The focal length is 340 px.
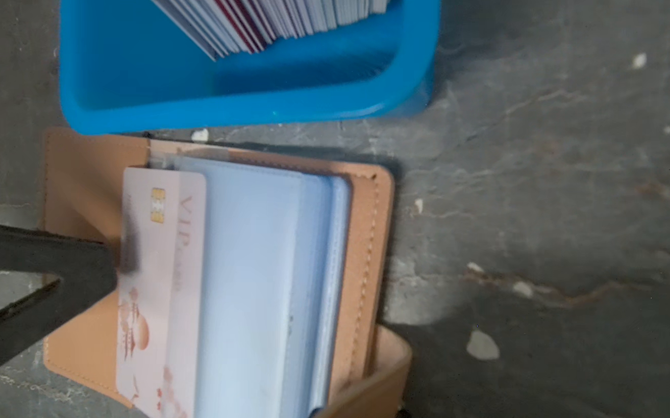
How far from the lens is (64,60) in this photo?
0.313ft

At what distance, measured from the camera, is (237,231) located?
4.25 inches

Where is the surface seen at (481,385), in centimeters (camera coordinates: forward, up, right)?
(8.3, -4.2, 3.8)

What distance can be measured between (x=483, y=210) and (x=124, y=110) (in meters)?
0.088

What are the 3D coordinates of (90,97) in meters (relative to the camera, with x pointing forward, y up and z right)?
(0.095, 0.026, -0.062)

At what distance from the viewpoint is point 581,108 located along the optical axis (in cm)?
7.4

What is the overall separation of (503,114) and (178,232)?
107 mm

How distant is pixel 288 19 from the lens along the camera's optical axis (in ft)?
0.318

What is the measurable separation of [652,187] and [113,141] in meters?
0.183

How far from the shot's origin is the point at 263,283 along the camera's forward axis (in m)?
0.102

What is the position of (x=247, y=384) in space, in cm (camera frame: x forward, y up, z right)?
(10.4, -5.0, -2.6)

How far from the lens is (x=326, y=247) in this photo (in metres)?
0.097

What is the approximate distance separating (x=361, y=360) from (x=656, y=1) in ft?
0.337

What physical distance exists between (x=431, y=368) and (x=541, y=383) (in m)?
0.027

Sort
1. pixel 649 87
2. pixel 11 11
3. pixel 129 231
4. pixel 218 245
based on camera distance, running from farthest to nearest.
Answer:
pixel 11 11 > pixel 129 231 > pixel 218 245 > pixel 649 87

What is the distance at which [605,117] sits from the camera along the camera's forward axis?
72 mm

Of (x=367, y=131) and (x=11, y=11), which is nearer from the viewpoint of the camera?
(x=367, y=131)

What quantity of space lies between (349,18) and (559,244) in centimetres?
7.7

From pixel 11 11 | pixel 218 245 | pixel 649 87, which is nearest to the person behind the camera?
pixel 649 87

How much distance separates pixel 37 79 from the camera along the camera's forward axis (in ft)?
0.616

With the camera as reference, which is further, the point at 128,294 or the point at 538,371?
the point at 128,294

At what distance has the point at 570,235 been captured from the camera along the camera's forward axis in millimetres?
74
